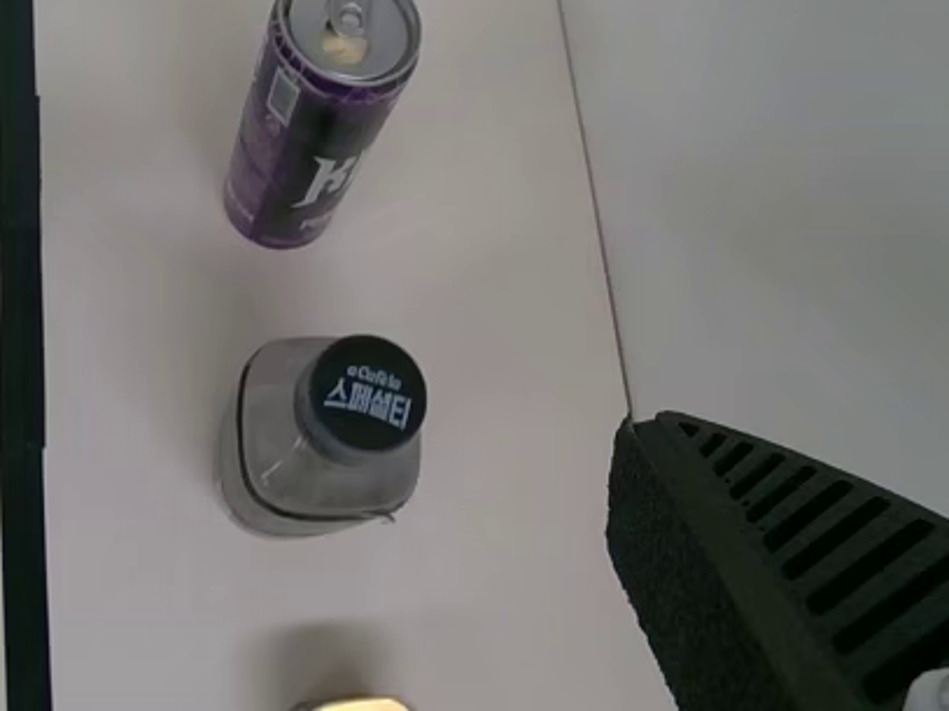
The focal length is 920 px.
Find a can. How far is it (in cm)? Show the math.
Location: (339, 57)
Opposite edges: (255, 74), (376, 135)
Size in pixels = √((376 − 255)² + (135 − 74)²) = 136 px
True size ≈ 5.2 cm
Distance = focal length × true size ÷ size in pixels = 920 × 5.2 ÷ 136 = 35.2 cm
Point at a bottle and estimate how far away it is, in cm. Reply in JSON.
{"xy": [322, 420], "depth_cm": 28.1}
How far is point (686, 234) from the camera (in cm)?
45.7
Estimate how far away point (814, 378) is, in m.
0.384
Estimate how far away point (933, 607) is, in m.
0.075
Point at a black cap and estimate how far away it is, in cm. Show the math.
Location: (369, 397)
Opposite edges: (308, 393), (425, 393)
Size in pixels = 425 − 308 = 117 px
True size ≈ 3.7 cm
Distance = focal length × true size ÷ size in pixels = 920 × 3.7 ÷ 117 = 29.1 cm
